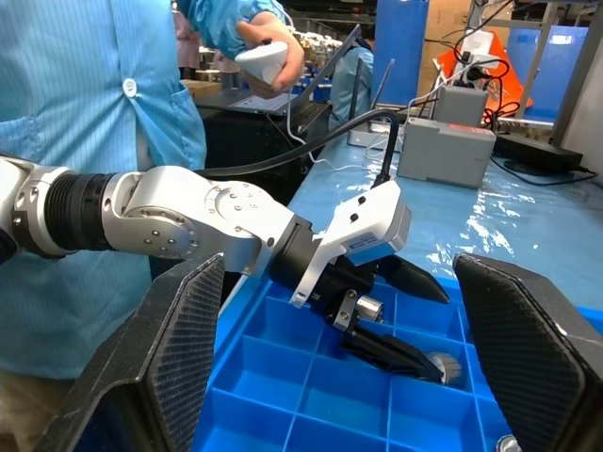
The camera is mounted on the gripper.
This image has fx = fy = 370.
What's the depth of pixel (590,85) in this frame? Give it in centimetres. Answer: 91.9cm
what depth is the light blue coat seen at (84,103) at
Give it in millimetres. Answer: 353mm
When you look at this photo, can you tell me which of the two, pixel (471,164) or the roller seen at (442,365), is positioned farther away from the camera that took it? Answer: pixel (471,164)
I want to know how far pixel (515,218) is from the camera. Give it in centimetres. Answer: 61.8cm
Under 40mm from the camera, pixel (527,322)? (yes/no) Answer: no
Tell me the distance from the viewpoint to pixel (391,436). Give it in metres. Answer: 0.230m
